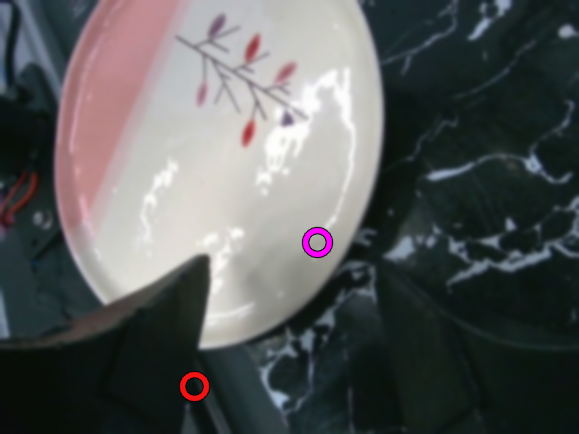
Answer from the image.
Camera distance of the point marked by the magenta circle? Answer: 5.9 inches
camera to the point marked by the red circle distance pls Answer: 7.2 inches
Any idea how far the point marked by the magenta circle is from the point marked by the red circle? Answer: 4.1 inches
